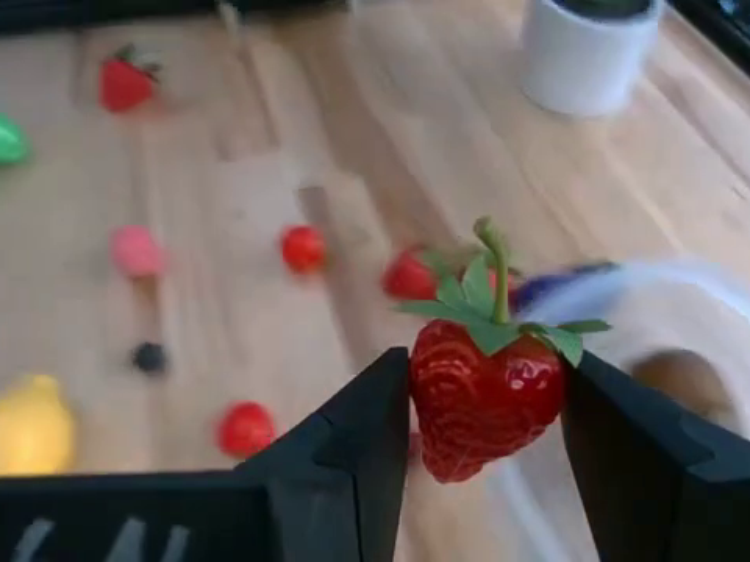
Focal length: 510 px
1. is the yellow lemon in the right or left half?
left
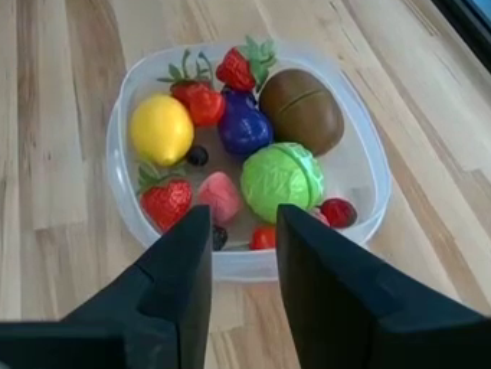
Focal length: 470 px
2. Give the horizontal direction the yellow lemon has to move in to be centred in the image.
right
